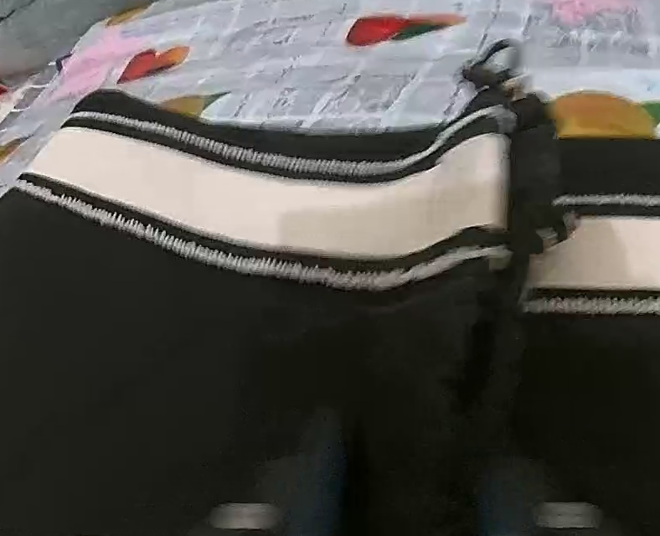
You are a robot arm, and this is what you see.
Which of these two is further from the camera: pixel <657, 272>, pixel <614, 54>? pixel <614, 54>
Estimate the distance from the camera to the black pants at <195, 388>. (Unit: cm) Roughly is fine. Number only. 14
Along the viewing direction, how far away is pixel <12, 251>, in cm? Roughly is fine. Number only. 18
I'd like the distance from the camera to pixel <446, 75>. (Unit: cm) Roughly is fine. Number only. 26
